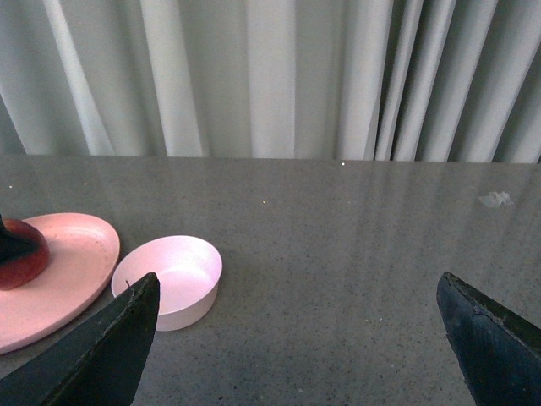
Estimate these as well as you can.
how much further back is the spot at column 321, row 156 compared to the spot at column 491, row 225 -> Approx. 202mm
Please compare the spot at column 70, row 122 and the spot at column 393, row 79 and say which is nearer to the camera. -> The spot at column 393, row 79
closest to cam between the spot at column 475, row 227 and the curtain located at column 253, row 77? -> The spot at column 475, row 227
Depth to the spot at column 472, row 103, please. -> Approx. 641mm
